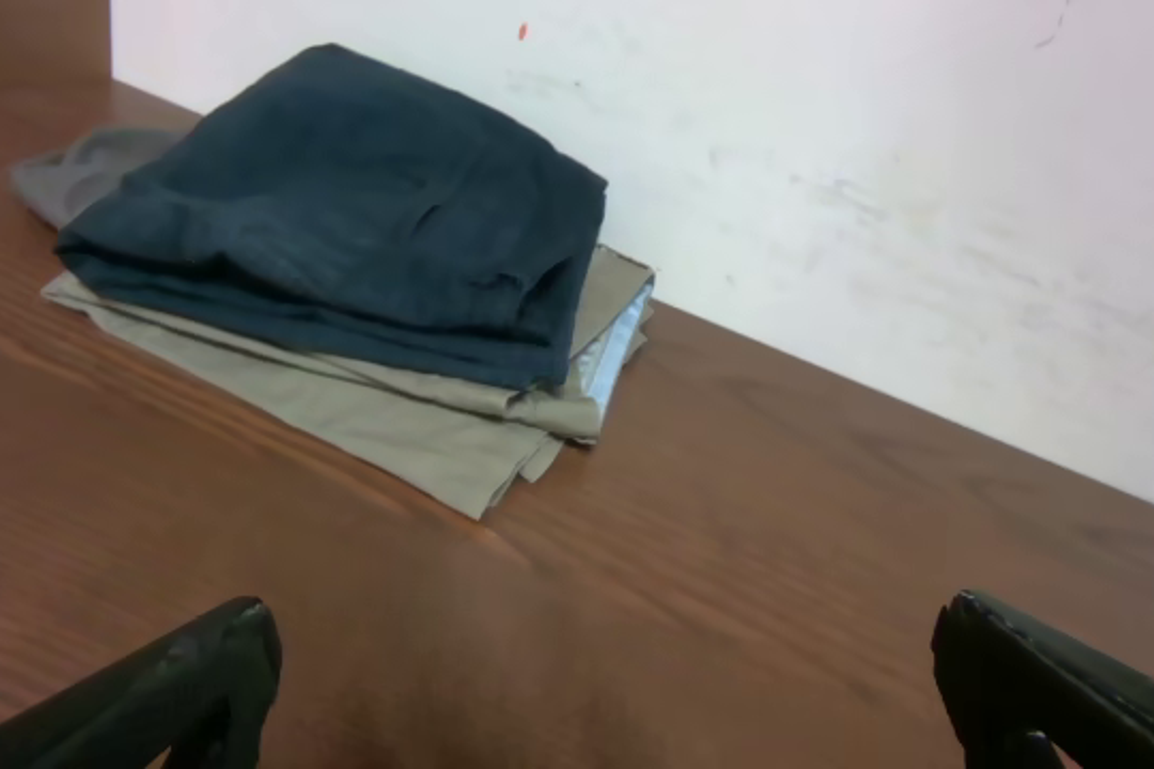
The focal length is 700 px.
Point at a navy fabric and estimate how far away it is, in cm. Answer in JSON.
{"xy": [360, 223], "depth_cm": 41.0}
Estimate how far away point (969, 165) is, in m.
0.52
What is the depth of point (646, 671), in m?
0.30
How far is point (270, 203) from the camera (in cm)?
38.6
